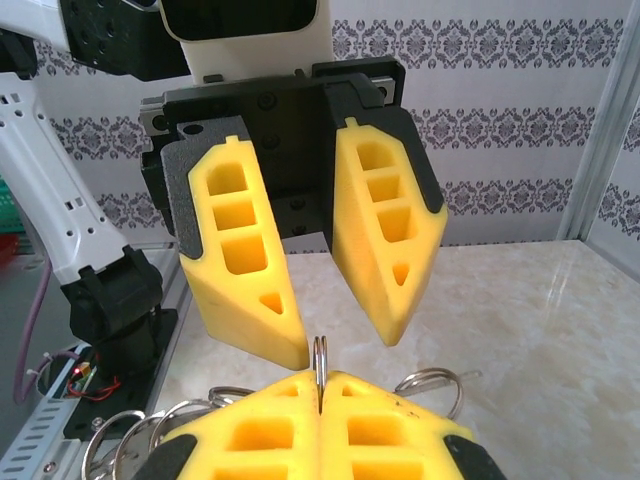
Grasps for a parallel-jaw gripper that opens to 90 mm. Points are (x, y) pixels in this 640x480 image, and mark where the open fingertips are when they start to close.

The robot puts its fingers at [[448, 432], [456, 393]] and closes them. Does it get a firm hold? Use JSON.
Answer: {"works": false, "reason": "finger_hits_object"}

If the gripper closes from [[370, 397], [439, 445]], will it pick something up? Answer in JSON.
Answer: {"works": false, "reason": "misses"}

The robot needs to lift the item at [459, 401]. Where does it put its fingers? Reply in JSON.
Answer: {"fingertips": [[406, 372], [477, 404]]}

